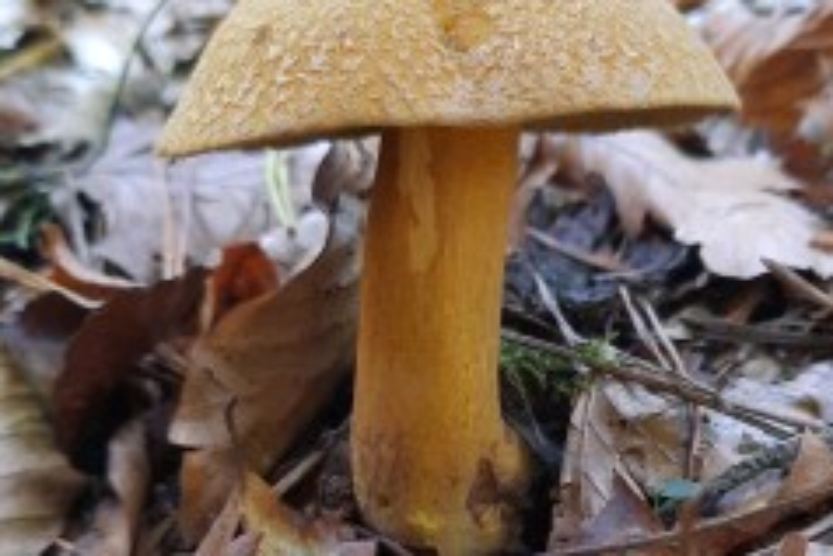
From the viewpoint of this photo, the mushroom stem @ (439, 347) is 24.0 centimeters away.
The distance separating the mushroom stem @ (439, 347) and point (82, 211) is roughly 11.2 centimeters.
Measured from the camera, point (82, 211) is 31.7 centimeters away.
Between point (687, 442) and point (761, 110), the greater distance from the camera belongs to point (761, 110).
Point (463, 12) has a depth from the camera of 20.1 centimeters.
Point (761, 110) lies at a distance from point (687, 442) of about 12.4 centimeters.
